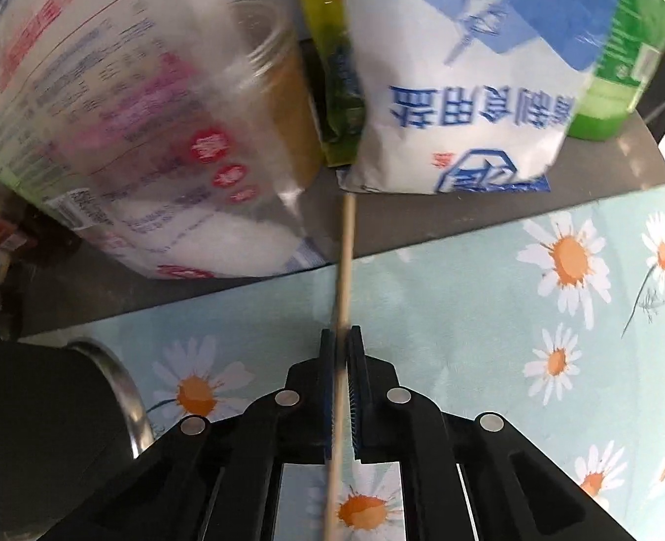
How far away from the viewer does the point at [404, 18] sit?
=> 62 mm
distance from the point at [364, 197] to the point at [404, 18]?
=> 90 mm
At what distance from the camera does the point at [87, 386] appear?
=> 112 mm
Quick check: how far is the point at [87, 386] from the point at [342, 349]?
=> 137 mm
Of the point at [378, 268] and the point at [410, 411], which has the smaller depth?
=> the point at [410, 411]
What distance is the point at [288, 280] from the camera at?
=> 140 mm
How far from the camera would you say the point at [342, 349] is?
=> 124 mm
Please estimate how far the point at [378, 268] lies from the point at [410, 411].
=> 74 mm
